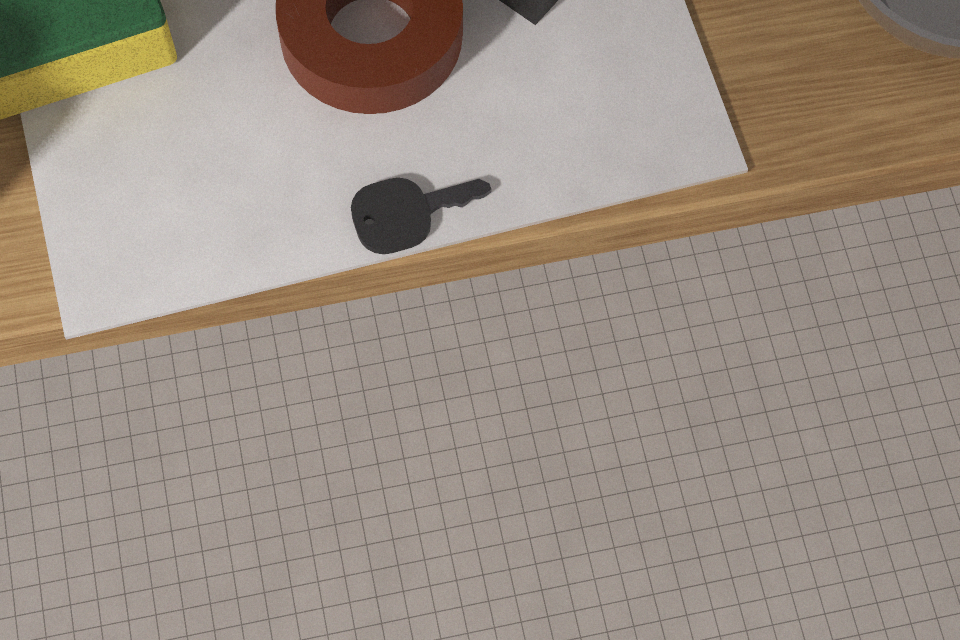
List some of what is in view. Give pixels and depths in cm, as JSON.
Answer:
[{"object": "key", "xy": [405, 211], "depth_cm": 59.4}]

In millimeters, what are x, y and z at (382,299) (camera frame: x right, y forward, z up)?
(-83, 1412, 17)

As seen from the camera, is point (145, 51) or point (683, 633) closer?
point (145, 51)

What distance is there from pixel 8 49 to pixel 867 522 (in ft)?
3.07

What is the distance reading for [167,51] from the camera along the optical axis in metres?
0.61

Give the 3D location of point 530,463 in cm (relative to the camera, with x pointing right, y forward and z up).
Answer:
(4.1, 135.9, -11.7)

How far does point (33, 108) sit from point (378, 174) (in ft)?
0.42

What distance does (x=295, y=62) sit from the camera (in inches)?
23.72

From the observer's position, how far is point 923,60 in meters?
0.63

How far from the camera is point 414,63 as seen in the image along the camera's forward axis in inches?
23.59

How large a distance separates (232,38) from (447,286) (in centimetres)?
80.0

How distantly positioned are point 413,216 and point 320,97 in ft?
0.20

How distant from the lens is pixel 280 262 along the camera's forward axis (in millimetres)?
590

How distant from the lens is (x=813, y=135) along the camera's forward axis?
2.018ft

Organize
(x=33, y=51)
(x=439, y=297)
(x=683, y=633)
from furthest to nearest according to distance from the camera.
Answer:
(x=439, y=297) → (x=683, y=633) → (x=33, y=51)

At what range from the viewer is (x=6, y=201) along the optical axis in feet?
1.97

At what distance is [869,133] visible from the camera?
0.62 m
